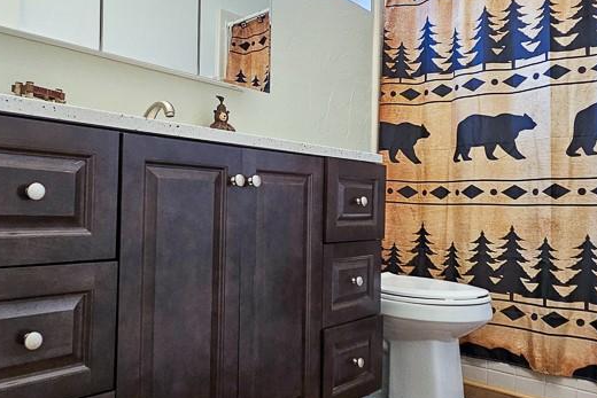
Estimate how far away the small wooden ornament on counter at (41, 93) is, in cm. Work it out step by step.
Edges: (11, 86), (65, 97)
True size ≈ 12.8 cm
Size in pixels = √((65 - 11)² + (97 - 86)²) = 55 px
Focal length ≈ 530 px
Distance = focal length · true size / size in pixels = 530 · 12.8 / 55 = 123.3 cm
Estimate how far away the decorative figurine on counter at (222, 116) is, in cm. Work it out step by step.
Edges: (222, 96), (222, 131)
True size ≈ 10.7 cm
Size in pixels = 131 - 96 = 35 px
Distance = focal length · true size / size in pixels = 530 · 10.7 / 35 = 162.0 cm
